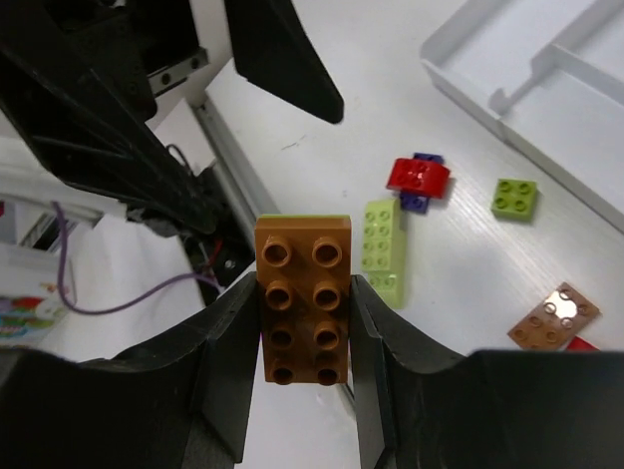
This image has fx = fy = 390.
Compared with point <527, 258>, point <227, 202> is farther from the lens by 24 cm.
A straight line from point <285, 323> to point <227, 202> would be 46 cm long.
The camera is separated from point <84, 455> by 4 cm.
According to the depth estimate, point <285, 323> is 14 cm from the camera.
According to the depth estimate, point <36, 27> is 12 cm from the camera.
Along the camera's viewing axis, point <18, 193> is 41 cm out.
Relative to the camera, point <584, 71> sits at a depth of 34 cm.
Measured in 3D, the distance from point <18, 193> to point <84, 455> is 47 cm.
